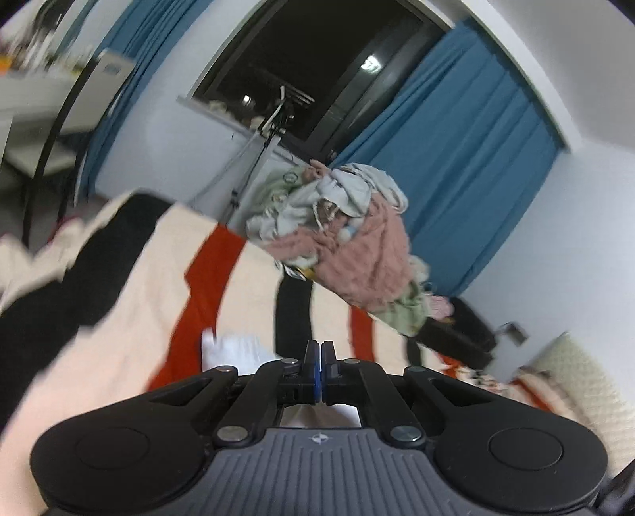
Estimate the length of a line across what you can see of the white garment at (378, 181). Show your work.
Physical span ≈ 37.7 cm
Edges: (353, 162), (408, 205)
Span in pixels = √((408 − 353)² + (205 − 162)²) = 70 px
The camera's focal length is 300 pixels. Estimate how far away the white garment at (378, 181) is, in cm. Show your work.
Distance = focal length × physical span ÷ span in pixels = 300 × 37.7 ÷ 70 = 161.6 cm
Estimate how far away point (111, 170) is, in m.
1.463
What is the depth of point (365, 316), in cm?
83.3
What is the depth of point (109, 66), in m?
0.691
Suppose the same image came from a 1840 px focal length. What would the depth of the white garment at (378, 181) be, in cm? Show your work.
Distance = focal length × physical span ÷ span in pixels = 1840 × 37.7 ÷ 70 = 991.0 cm
